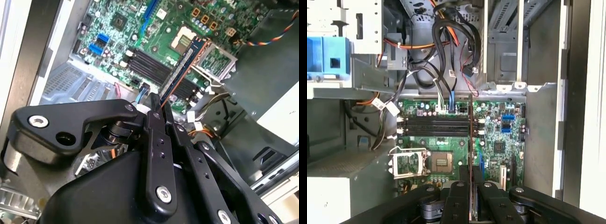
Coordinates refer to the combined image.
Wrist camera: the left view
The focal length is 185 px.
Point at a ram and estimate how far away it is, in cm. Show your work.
Location: (182, 70)
Edge pixels: (160, 101), (201, 39)
Apparent size = sqrt((201 - 160)^2 + (101 - 39)^2) = 74 px
True size ≈ 5.5 cm
Distance from the camera = focal length * true size / apparent size = 185 * 5.5 / 74 = 13.8 cm
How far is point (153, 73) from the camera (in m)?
0.335
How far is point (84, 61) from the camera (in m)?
0.333
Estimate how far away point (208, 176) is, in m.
0.083
